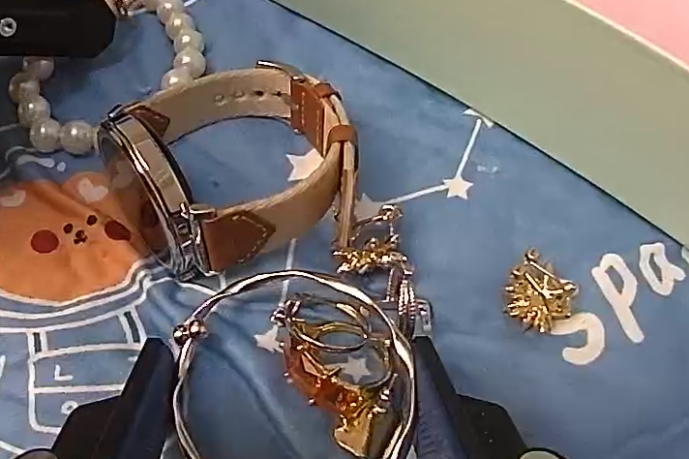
the watch physical width (centimetres) = 5.2
